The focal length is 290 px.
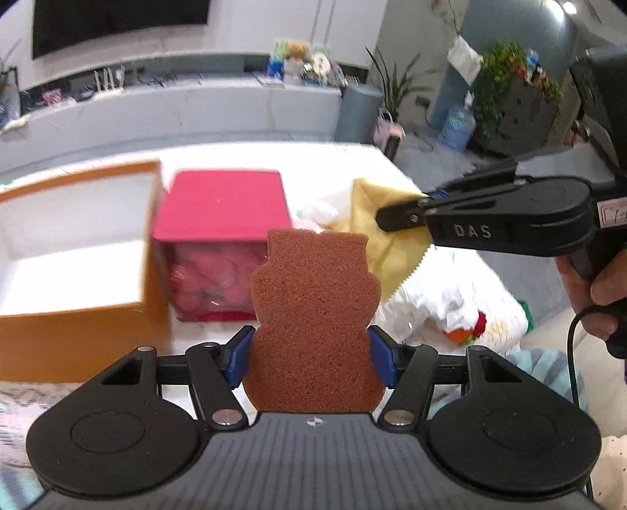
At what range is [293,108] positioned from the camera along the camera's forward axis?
160.4cm

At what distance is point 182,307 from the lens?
0.270 meters

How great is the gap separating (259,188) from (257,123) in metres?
1.566

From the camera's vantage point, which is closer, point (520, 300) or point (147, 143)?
point (520, 300)

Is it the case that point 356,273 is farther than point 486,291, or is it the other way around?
point 486,291

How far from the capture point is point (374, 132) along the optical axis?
5.586ft

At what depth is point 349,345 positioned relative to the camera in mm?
130

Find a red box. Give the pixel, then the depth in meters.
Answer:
(223, 212), 0.246 meters

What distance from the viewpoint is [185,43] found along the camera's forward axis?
125.5 cm

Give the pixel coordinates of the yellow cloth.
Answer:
(372, 228)

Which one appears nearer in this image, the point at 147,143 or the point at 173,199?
the point at 173,199

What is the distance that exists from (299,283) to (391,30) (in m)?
2.253

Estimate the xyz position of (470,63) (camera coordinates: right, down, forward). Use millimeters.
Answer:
(1299, -1650, 1705)

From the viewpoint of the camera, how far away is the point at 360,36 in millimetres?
1528

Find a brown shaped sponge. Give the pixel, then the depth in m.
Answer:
(314, 314), 0.131 m

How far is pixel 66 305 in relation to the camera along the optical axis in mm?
252

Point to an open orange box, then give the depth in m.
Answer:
(78, 275), 0.283 m

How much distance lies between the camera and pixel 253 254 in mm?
243

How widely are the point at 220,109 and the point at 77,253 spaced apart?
58.00 inches

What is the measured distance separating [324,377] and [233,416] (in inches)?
2.86

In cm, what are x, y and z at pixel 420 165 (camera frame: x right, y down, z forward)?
(71.2, -65.1, 174.3)
